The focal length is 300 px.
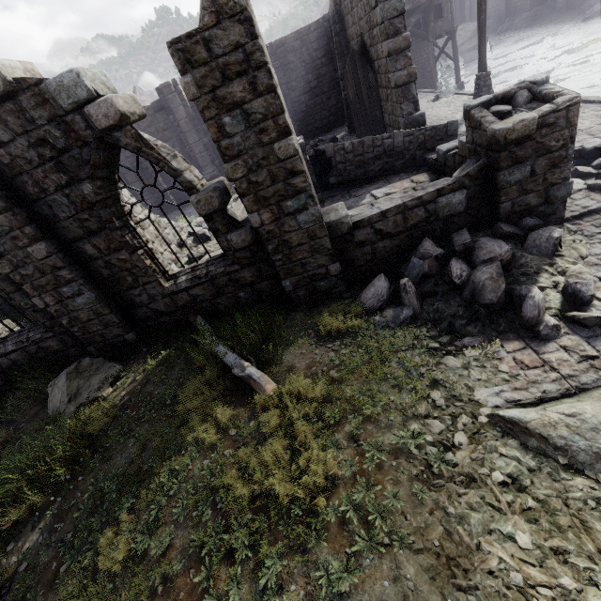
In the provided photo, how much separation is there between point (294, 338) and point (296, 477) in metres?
2.76

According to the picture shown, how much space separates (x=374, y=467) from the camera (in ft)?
12.1

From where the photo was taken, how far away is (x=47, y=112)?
5.06 m

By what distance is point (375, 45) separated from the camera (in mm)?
11383

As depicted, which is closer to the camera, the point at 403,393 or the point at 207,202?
the point at 403,393

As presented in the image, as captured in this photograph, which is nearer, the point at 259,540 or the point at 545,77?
the point at 259,540

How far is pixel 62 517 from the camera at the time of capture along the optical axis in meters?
4.69

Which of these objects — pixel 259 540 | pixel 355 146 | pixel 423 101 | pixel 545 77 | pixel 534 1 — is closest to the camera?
pixel 259 540

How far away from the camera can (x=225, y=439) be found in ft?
15.1

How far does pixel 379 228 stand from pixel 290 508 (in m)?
5.32

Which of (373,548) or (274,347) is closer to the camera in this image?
(373,548)

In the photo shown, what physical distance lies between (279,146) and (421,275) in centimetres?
364

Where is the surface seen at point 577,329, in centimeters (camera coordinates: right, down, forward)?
(418, 43, 453)

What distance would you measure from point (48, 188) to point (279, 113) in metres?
4.64

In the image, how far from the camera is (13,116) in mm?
5070

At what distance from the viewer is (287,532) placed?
3.36m

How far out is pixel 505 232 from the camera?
229 inches

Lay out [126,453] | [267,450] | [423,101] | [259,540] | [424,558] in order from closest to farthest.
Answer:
[424,558], [259,540], [267,450], [126,453], [423,101]

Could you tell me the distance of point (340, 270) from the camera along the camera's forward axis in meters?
6.71

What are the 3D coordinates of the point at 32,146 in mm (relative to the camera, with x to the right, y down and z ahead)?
(-4761, -2726, 5336)

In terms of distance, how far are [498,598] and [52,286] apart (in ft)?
28.6

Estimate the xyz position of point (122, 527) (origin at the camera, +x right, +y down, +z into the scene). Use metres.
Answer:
(-2.41, 3.07, 4.07)

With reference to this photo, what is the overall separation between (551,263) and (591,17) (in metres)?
42.9
